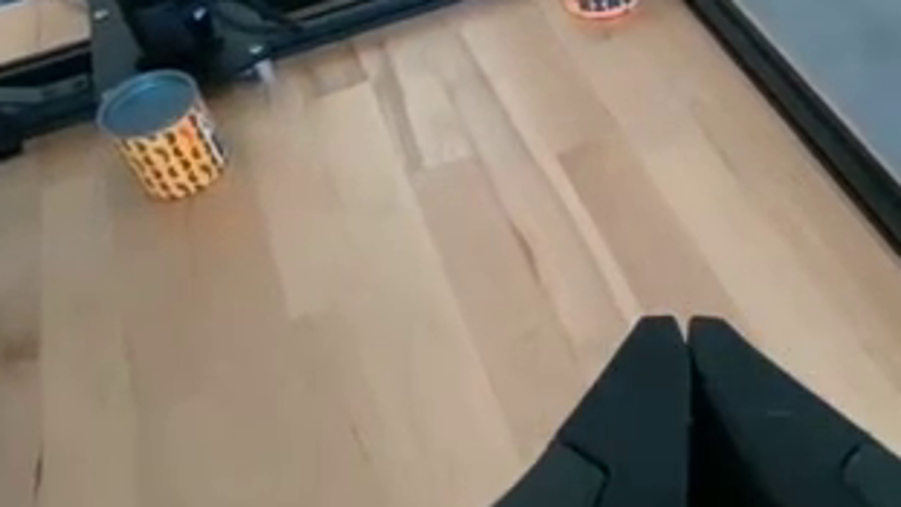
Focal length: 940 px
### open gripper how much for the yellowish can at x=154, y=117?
5.6 centimeters

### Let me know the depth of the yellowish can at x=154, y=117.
59.8 centimeters

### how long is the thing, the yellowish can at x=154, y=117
8.6 centimeters

